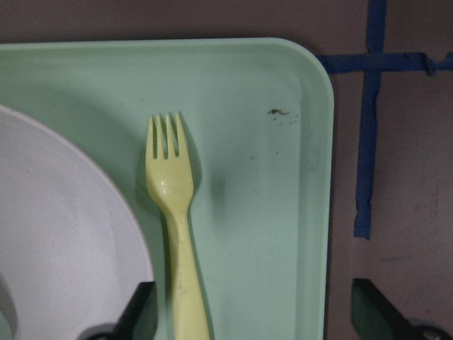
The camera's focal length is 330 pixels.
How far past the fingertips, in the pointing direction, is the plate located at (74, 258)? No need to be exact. 4 centimeters
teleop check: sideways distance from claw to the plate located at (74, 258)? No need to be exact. 10 centimeters left
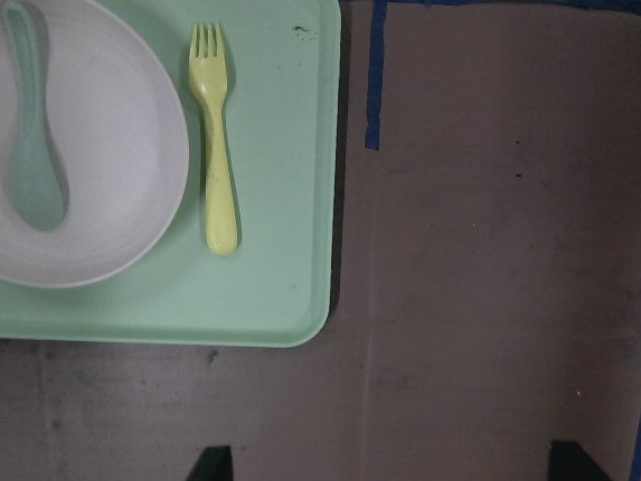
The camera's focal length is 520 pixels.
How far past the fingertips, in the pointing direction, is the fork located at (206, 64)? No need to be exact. 20 centimeters
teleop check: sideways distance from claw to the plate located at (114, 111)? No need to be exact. 18 centimeters left
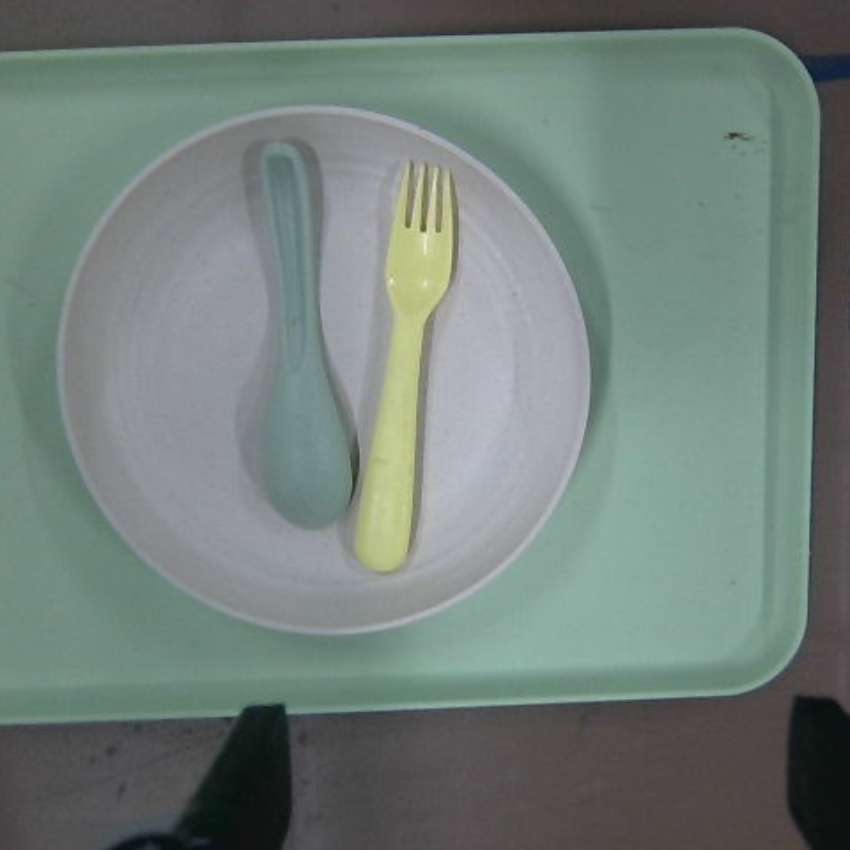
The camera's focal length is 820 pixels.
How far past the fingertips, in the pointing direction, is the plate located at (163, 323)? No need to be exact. 17 centimeters
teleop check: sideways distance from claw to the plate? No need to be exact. 14 centimeters left
